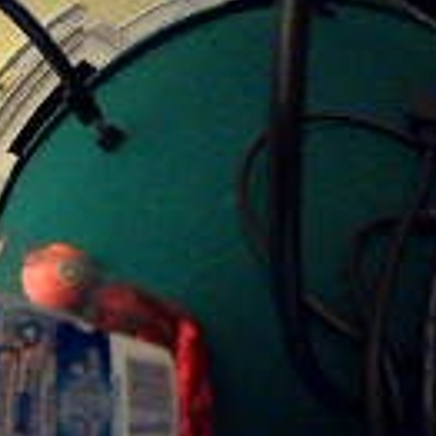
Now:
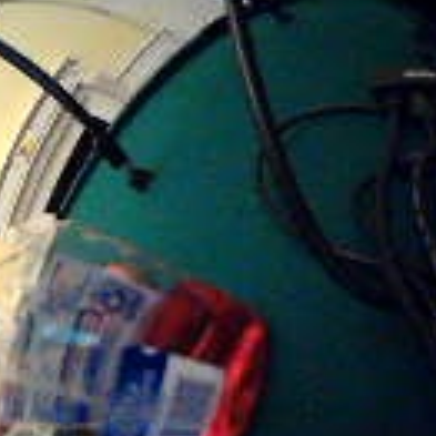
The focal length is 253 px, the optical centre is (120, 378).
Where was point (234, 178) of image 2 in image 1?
[220, 163]
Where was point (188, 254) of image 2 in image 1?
[147, 242]
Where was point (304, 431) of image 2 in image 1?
out of view
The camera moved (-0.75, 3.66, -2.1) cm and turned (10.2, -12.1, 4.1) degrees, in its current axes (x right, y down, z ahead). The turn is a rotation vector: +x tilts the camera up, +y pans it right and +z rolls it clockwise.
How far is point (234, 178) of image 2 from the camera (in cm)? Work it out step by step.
In image 1: (220, 163)
Lens distortion: too large to triangulate
Depth ≈ 15.9 cm
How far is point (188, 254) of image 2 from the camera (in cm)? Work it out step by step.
In image 1: (147, 242)
Lens distortion: too large to triangulate
Depth ≈ 20.6 cm
